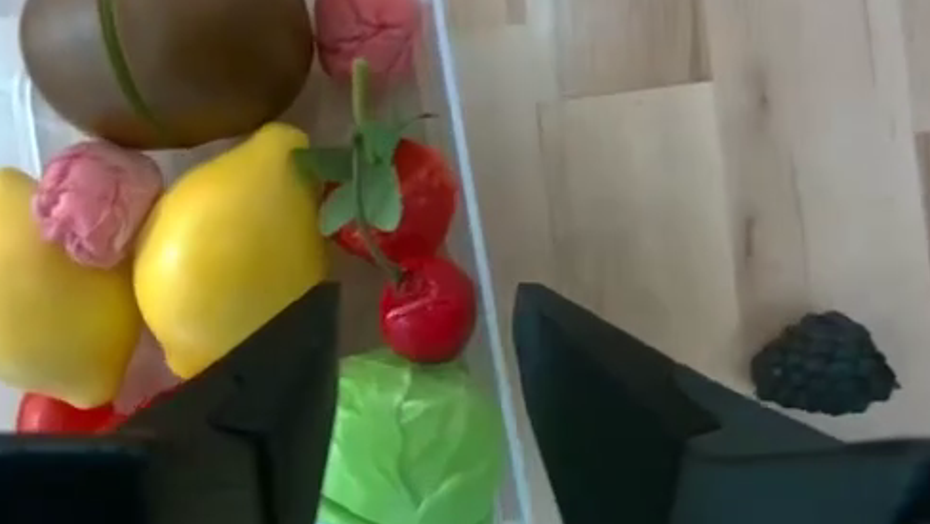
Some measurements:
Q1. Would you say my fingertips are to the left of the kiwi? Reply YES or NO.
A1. NO.

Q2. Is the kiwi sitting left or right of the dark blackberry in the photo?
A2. Left.

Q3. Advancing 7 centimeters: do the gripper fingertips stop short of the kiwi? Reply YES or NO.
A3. NO.

